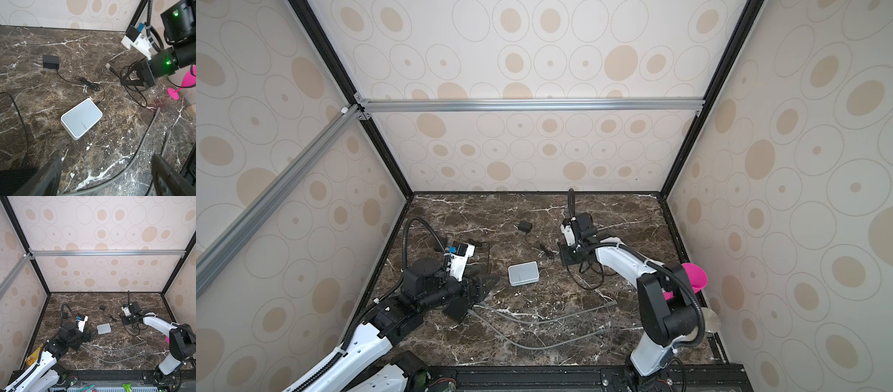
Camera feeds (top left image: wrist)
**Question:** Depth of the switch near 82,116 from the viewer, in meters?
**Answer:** Somewhere near 0.301 meters.

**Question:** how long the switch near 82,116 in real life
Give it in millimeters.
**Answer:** Around 106 millimeters long.

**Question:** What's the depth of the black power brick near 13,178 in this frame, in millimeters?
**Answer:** 190 millimeters from the camera.

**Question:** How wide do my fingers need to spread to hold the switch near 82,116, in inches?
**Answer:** The switch near 82,116: about 2.8 inches.

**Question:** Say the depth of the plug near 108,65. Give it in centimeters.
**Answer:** That's 49.8 centimeters.

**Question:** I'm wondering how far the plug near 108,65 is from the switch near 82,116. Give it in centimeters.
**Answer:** roughly 28.1 centimeters

